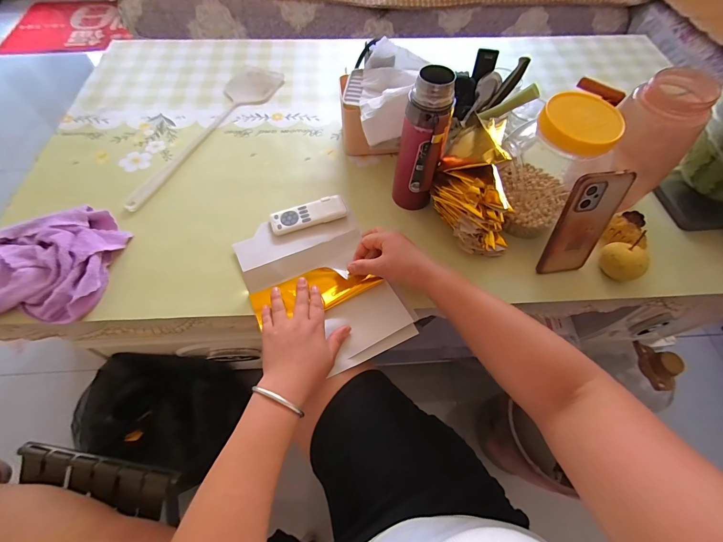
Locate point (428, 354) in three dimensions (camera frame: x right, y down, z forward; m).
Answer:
(0.156, 0.194, 0.766)

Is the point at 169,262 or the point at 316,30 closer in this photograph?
the point at 169,262

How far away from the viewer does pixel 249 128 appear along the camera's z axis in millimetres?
681

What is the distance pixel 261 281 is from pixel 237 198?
0.18 meters

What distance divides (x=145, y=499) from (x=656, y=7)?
1.94 metres

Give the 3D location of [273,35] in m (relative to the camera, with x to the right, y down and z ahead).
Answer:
(-0.315, -0.850, 1.185)

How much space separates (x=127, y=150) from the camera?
640 mm

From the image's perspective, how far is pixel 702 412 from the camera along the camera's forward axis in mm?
951

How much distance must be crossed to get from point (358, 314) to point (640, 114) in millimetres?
483

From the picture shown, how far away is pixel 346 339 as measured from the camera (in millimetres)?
451

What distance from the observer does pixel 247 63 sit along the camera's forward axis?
2.611ft

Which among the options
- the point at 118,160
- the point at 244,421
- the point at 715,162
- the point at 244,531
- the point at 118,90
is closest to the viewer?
the point at 244,531

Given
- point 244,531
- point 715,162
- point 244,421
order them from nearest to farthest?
point 244,531
point 244,421
point 715,162

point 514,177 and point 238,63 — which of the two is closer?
point 514,177

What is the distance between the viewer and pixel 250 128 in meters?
0.68

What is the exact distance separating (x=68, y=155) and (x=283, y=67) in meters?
0.48

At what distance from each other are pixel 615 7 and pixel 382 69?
122.7cm

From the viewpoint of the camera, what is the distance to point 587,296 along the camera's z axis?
510 millimetres

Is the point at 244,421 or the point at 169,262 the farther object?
the point at 169,262

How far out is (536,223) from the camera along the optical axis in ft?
1.69

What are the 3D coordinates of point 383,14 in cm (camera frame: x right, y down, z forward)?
(7.7, -91.4, 117.0)

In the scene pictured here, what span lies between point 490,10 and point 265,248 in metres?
1.26

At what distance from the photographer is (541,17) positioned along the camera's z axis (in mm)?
1192
